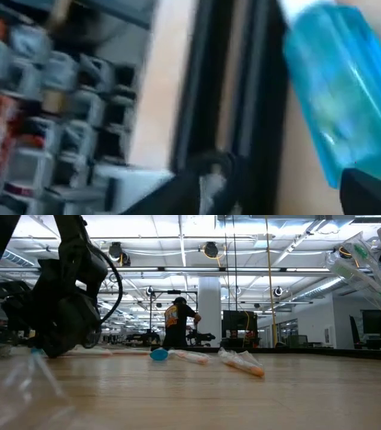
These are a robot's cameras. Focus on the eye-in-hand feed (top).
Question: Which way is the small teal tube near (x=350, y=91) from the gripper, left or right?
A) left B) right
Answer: B

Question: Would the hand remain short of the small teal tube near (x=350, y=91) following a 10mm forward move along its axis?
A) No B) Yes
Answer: B

